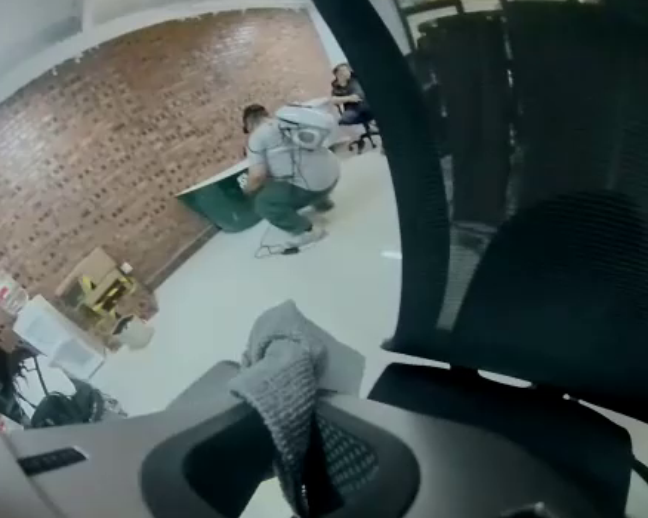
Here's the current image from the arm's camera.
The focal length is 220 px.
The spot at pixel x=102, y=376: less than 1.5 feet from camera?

Nope

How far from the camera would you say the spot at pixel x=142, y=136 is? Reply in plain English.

5.5 feet or so.

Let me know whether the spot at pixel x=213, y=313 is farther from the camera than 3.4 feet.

Yep

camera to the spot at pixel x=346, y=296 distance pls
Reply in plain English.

Its depth is about 4.2 feet.

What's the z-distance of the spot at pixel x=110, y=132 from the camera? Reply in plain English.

Estimated at 4.7 feet.

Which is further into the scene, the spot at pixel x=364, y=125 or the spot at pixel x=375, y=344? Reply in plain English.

The spot at pixel x=364, y=125, I'd say.

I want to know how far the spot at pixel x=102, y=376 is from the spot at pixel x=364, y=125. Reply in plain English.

My estimate is 14.4 feet.

